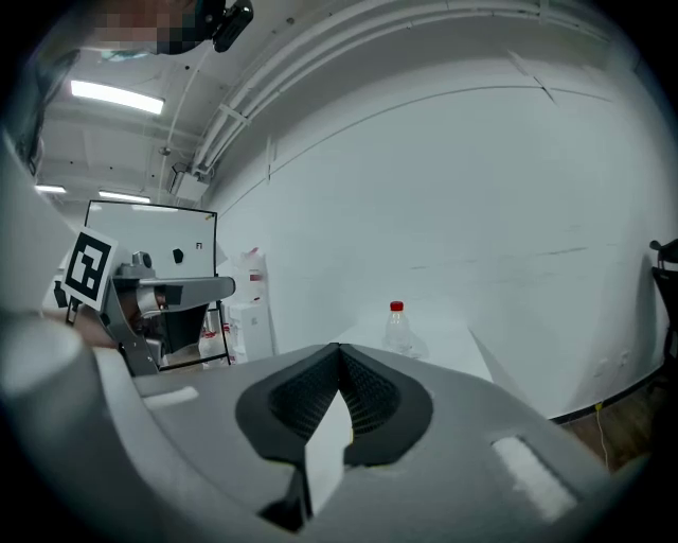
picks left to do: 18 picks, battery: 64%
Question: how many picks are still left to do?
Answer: there are 18 picks left to do.

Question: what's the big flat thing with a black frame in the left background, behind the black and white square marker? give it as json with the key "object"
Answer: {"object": "whiteboard"}

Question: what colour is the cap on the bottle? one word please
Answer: red

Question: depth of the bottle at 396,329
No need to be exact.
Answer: From the lens, the bottle at 396,329 is about 35 cm away.

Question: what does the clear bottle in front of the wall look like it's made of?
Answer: it looks like it's made of clear plastic.

